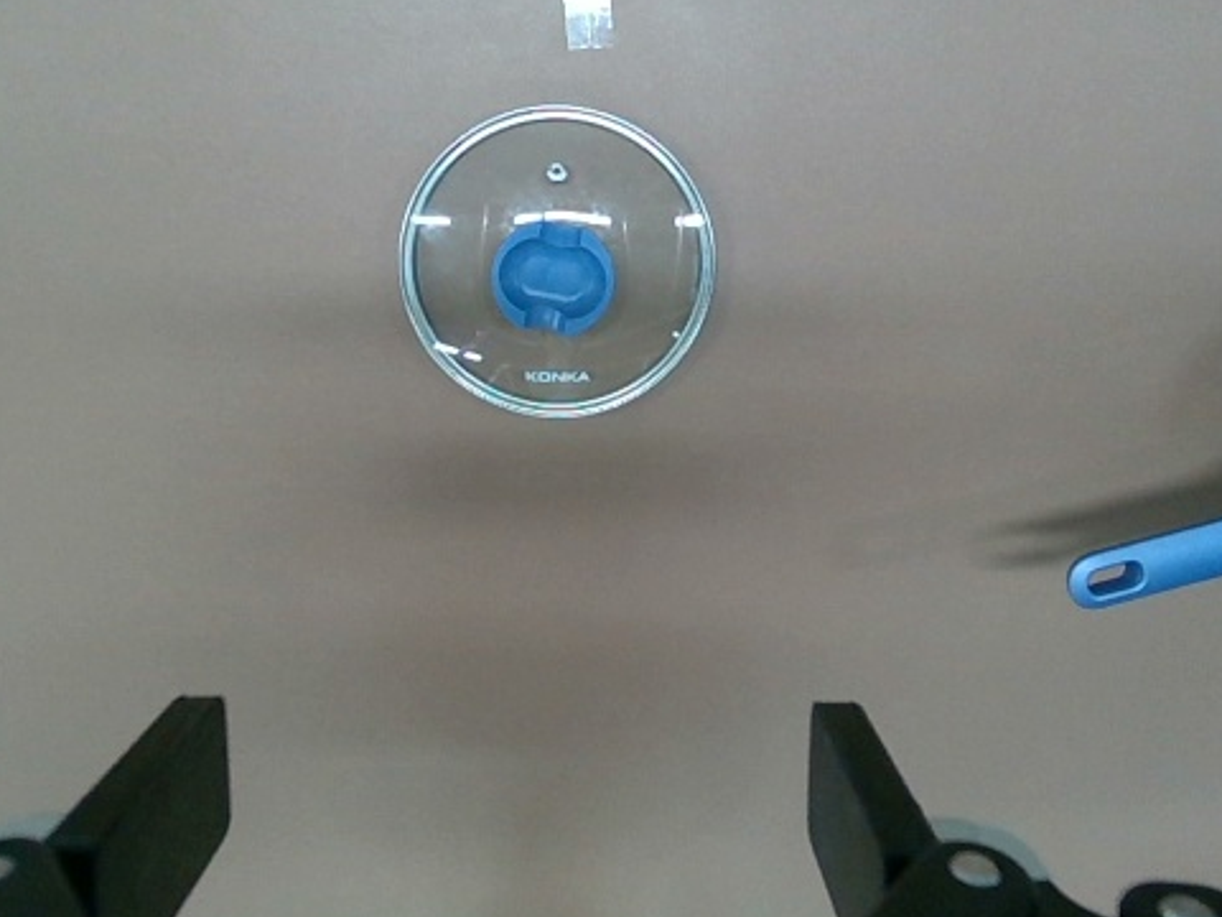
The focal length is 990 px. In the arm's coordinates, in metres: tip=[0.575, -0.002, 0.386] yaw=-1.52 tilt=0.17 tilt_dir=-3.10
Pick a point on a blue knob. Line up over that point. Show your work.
Blue knob: at (553, 266)
Going straight down, the gripper lands at: (565, 301)
Error right in the image ≈ -0.006 m
Error up in the image ≈ 0.017 m
Image right, in the arm's axes = (cos(yaw), sin(yaw)) = (cos(-1.52), sin(-1.52)) = (0.051, -0.999)
Image up, in the arm's axes = (-sin(yaw), cos(yaw)) = (0.999, 0.051)
Move = error right × image right + error up × image up = -0.006 × (0.051, -0.999) + 0.017 × (0.999, 0.051) = (0.017, 0.007) m
Target = tip + move = (0.575, -0.002) + (0.017, 0.007) = (0.592, 0.005) m
Distance to move = √(0.017² + 0.007²) = 0.018 m
Lined up before moving (within 0.02 m)? 0.018 < 0.02, so yes
